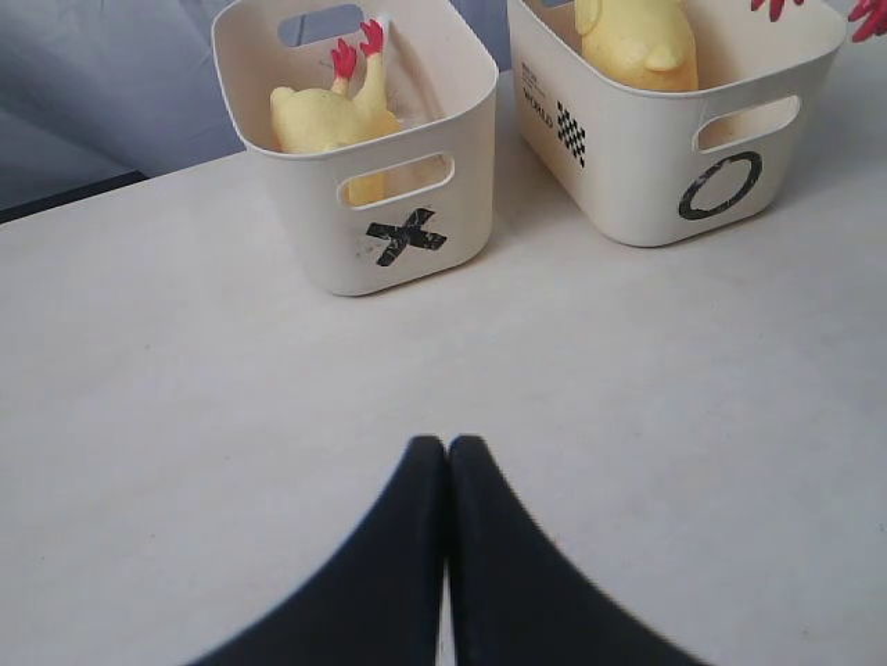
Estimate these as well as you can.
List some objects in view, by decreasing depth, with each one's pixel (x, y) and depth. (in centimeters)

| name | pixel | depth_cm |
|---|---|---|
| white plastic bin | [441, 79] | 58.2 |
| yellow rubber chicken | [650, 45] | 49.1 |
| yellow rubber chicken | [306, 120] | 48.8 |
| white plastic bin | [646, 168] | 48.0 |

